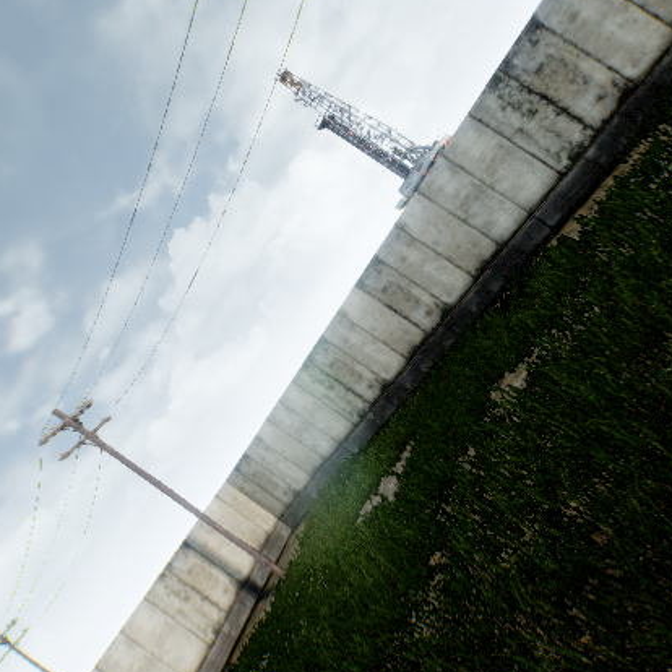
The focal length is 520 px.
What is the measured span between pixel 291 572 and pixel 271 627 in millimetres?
2295

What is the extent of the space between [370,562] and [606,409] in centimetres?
606

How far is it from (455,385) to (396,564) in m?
4.81

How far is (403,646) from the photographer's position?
23.0ft

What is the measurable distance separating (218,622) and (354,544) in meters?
10.9

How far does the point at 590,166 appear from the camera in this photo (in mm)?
12884

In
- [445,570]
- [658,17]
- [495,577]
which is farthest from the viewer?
[658,17]

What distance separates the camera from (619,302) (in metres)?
7.45

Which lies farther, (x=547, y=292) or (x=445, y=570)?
(x=547, y=292)

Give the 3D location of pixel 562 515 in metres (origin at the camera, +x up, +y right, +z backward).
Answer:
(-1.82, 2.33, -5.50)

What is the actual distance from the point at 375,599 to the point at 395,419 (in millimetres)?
6964

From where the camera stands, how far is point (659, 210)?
8302 mm

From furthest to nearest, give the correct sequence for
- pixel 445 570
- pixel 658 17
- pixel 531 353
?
pixel 658 17 → pixel 531 353 → pixel 445 570

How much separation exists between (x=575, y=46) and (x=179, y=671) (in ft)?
71.5

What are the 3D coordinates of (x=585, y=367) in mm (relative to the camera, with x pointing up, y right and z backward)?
(-417, 3488, -7355)

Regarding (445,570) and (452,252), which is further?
(452,252)

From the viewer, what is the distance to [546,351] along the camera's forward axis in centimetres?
924

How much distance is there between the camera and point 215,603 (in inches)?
787

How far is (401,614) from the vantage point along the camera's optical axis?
26.5 feet

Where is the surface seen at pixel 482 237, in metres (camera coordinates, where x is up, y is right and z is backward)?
(2.83, 4.18, -14.66)

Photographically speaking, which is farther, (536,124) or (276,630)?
(276,630)

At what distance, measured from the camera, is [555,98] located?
12428 mm

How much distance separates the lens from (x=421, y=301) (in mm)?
16236
